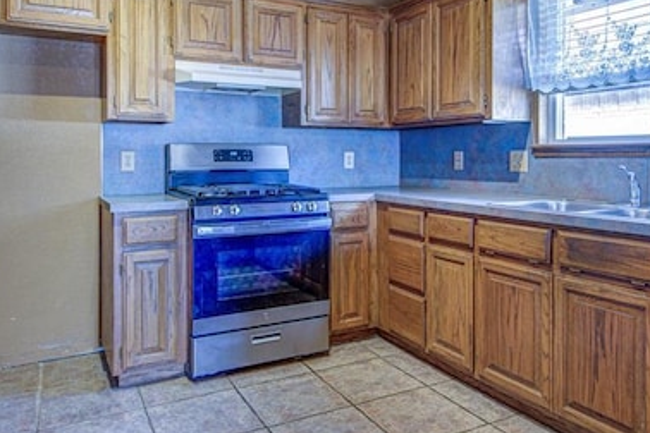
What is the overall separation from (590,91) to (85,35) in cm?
270

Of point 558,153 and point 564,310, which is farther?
point 558,153

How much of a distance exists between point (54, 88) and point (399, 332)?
95.8 inches

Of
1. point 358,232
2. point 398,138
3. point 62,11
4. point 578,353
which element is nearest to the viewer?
point 578,353

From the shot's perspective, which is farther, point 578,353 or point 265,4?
point 265,4

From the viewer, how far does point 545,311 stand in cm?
231

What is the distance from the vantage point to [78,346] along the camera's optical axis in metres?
3.29

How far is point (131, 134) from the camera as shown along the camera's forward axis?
3.30 meters

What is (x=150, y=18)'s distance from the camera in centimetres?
298

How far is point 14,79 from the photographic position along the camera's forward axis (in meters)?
3.00

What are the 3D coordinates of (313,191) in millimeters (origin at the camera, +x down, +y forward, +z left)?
(-151, 3192, 63)

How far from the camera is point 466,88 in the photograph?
3006 mm

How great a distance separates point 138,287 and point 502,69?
7.34 ft

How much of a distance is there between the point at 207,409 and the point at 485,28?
238cm

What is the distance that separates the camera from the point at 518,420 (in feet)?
8.09

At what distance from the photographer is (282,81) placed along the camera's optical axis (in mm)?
3273

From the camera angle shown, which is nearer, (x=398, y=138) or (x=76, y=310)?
(x=76, y=310)

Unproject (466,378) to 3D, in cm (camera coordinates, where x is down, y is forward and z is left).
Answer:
(81, 281, -72)

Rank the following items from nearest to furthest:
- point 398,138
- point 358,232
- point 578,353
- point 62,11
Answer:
point 578,353 < point 62,11 < point 358,232 < point 398,138

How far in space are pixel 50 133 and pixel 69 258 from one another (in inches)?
28.6

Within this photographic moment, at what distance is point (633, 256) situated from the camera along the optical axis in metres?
1.96

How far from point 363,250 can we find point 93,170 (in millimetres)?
1662

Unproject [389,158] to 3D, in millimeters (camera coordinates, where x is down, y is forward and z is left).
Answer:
(-445, 4132, -494)
